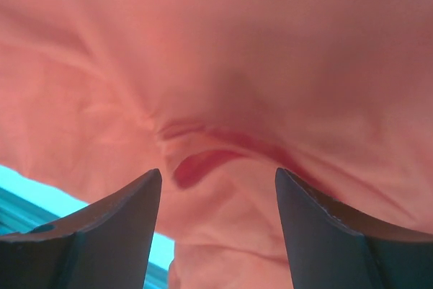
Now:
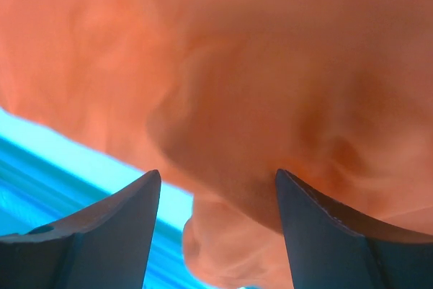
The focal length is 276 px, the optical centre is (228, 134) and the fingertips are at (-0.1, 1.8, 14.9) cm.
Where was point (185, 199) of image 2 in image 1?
[168, 245]
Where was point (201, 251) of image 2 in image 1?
[182, 287]
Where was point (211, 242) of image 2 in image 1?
[190, 279]
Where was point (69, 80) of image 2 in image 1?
[75, 151]
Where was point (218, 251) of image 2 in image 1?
[196, 286]
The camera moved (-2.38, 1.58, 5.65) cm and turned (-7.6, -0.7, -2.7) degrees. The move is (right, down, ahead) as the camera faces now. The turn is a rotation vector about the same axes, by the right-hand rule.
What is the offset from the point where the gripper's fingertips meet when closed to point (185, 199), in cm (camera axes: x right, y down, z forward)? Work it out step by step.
In image 1: (168, 245)
Lens distortion: small, but there's too little parallax to triangulate reliably
Depth by eye ≈ 24.0 cm
Right of the camera ≈ -3.8 cm
Down from the camera ≈ 5.8 cm
Offset = (right, down, depth) - fingertips = (-3.8, 5.8, 24.0) - (-0.1, 1.8, 14.9) = (-3.7, 4.0, 9.1) cm
Between the fingers? no
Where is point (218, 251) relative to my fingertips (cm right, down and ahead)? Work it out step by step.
In image 1: (196, 286)
Lens distortion: small
Corrected for the turn = (196, 286) rotated by (7.6, 0.7, 2.7) degrees = (195, 240)
Disparity in x = 195 - 218 = -23 px
Pixels from centre = 195 - 228 = -33 px
Depth = (focal length * move right - pixels from centre * move ahead) / disparity = (276 * (-2.38) - (-33) * 5.65) / (-23) = (-656.88 - (-186.45)) / (-23) = -470.43 / (-23) = 20.5 cm
Right of the camera ≈ -0.8 cm
Down from the camera ≈ 8.9 cm
Offset = (right, down, depth) - fingertips = (-0.8, 8.9, 20.5) - (-0.1, 1.8, 14.9) = (-0.7, 7.1, 5.6) cm
Between the fingers? no
